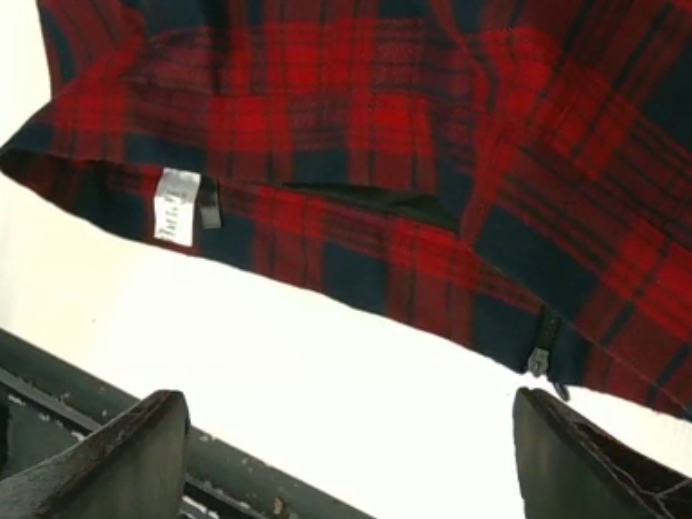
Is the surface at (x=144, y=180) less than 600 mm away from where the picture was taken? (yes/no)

Yes

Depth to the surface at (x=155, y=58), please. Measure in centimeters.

About 38.3 cm

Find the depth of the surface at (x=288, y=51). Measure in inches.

About 14.4 in

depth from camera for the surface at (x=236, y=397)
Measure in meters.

About 0.406 m

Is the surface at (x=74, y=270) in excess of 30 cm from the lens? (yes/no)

Yes

